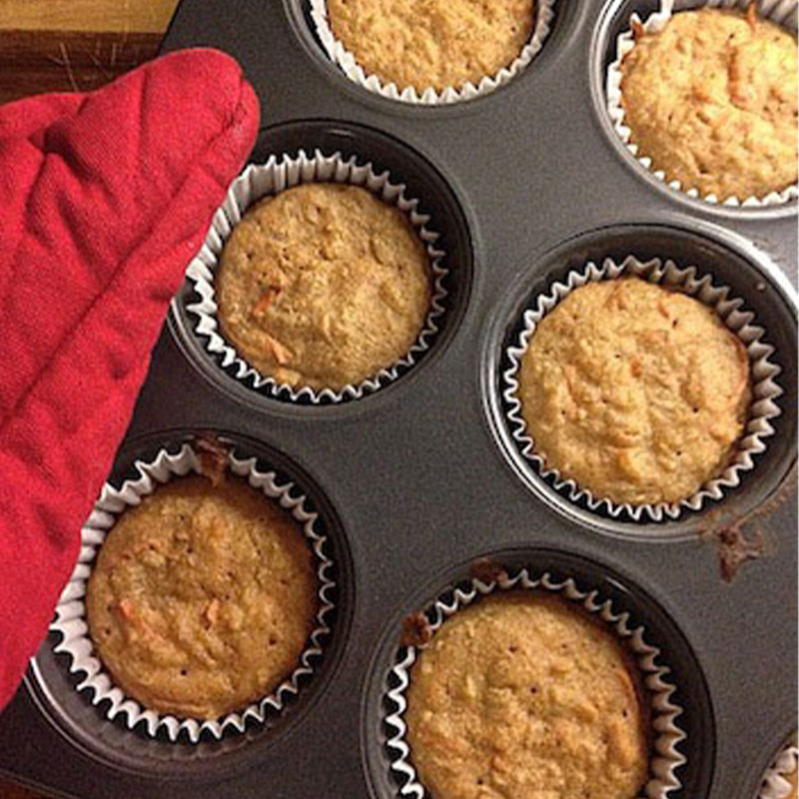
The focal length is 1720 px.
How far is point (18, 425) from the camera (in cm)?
32.9
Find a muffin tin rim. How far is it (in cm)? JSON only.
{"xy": [249, 735], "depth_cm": 37.2}
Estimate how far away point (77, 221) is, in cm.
33.6
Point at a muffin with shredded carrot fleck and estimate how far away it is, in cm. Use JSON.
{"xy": [203, 598], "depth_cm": 37.9}
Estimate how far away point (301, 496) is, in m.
0.376
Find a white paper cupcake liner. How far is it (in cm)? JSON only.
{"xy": [84, 568], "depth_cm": 38.3}
